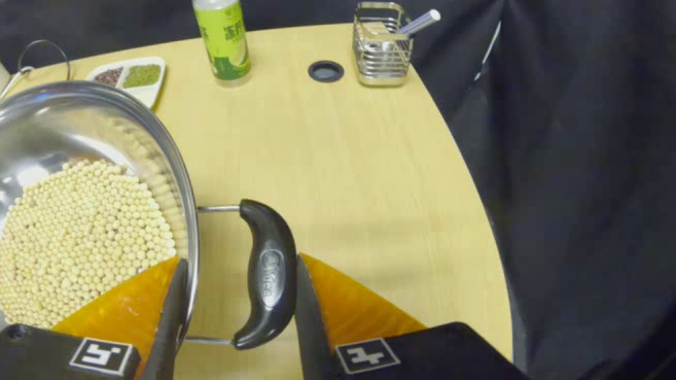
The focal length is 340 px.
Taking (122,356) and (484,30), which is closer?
(122,356)

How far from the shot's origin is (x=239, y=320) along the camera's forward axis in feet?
0.940

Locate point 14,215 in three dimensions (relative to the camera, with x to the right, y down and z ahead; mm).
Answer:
(-258, 42, 178)

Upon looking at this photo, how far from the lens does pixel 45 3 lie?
1.307 feet

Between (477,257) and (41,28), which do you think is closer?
(477,257)

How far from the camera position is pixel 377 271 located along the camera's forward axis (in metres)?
0.330

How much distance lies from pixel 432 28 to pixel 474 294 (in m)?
0.746

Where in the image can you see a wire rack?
(384,44)

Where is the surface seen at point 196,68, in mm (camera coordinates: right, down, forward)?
(-233, -231, 484)

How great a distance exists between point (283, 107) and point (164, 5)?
431 millimetres

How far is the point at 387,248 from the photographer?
34.5 cm

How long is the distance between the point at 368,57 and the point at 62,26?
697 millimetres

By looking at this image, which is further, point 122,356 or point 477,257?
point 477,257

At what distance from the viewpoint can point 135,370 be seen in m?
0.064

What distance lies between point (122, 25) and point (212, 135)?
0.467m

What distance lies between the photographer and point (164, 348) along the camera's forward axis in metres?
0.079

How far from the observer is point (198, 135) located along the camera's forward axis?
0.409 metres

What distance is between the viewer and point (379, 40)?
407 millimetres
